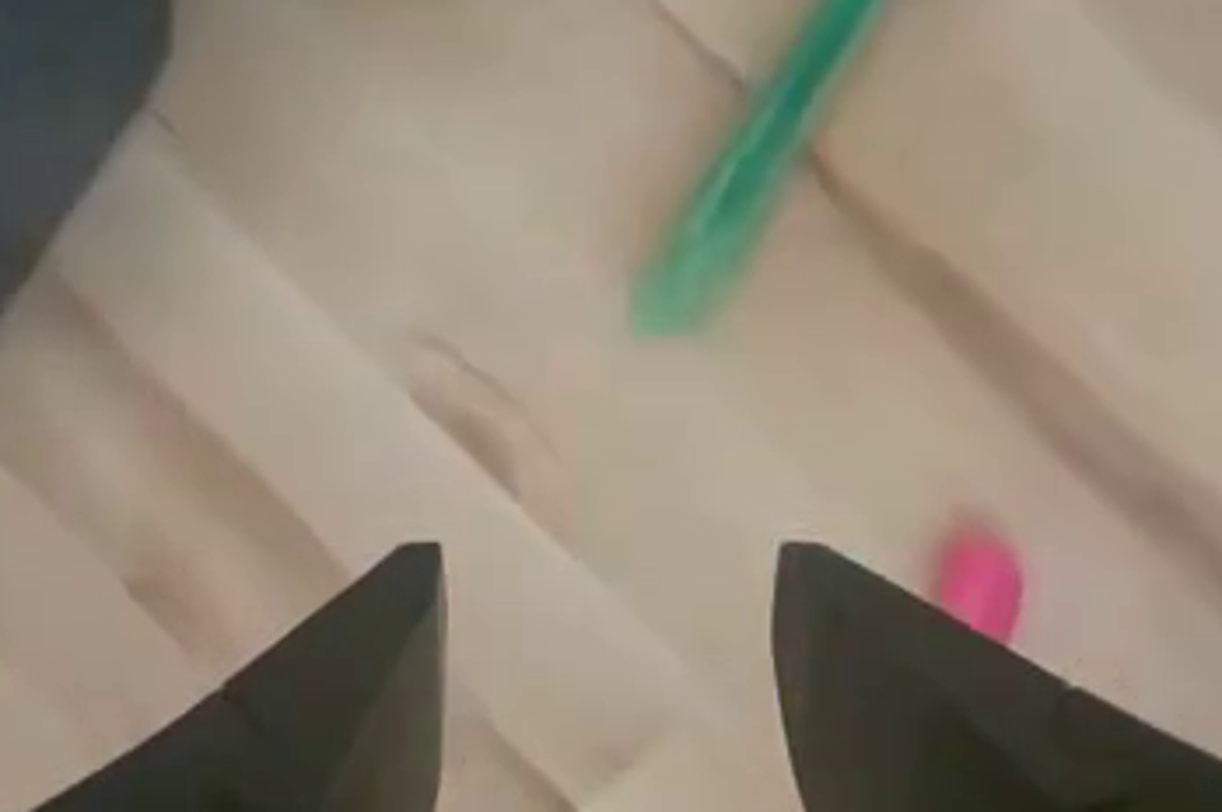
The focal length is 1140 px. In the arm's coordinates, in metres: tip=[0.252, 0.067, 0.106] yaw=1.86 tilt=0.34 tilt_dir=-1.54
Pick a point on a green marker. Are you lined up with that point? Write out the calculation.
Green marker: pixel (782, 113)
Going straight down, the gripper lands at: (770, 338)
Gap right in the picture ≈ 0.000 m
Gap up in the picture ≈ 0.042 m
Picture right, in the arm's axes = (cos(yaw), sin(yaw)) = (cos(1.86), sin(1.86)) = (-0.285, 0.958)
Picture up, in the arm's axes = (-sin(yaw), cos(yaw)) = (-0.958, -0.285)
Move = gap right × picture right + gap up × picture up = 0.000 × (-0.285, 0.958) + 0.042 × (-0.958, -0.285) = (-0.040, -0.012) m
New position = tip + move = (0.252, 0.067) + (-0.040, -0.012) = (0.212, 0.055) m
Distance to move = √((-0.040)² + (-0.012)²) = 0.042 m
Lined up (within 0.02 m)? 0.042 ≥ 0.02, so no
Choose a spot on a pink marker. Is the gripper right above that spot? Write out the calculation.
Pink marker: pixel (975, 579)
Going straight down, the gripper lands at: (770, 338)
Gap right in the picture ≈ 0.041 m
Gap up in the picture ≈ -0.044 m
Picture right, in the arm's axes = (cos(yaw), sin(yaw)) = (cos(1.86), sin(1.86)) = (-0.285, 0.958)
Picture up, in the arm's axes = (-sin(yaw), cos(yaw)) = (-0.958, -0.285)
Move = gap right × picture right + gap up × picture up = 0.041 × (-0.285, 0.958) + (-0.044) × (-0.958, -0.285) = (0.030, 0.052) m
New position = tip + move = (0.252, 0.067) + (0.030, 0.052) = (0.282, 0.119) m
Distance to move = √(0.030² + 0.052²) = 0.060 m
Lined up (within 0.02 m)? 0.060 ≥ 0.02, so no
